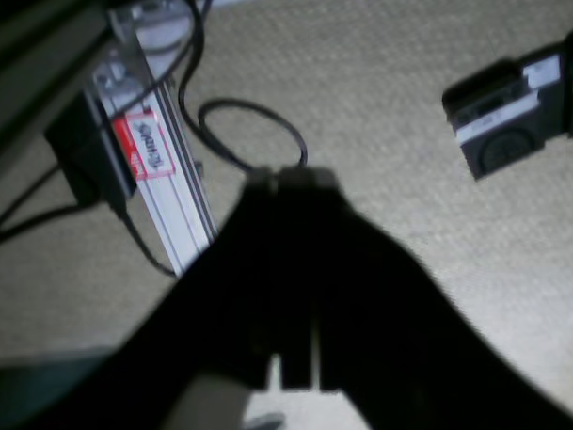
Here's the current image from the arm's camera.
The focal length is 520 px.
Which is at a greater distance from the camera, the spot at [25, 337] or the spot at [412, 151]?
Answer: spot at [25, 337]
depth from camera for the spot at [352, 173]
(Unit: metres) Roughly is fine. Number only.
Answer: 0.71
Need depth of the spot at [288, 18] from the camera. (Unit: metres) Roughly is fine. Number only.
Answer: 0.61
Report the depth value at the spot at [205, 55]. (Unit: metres) Roughly is fine. Number only.
Answer: 0.63
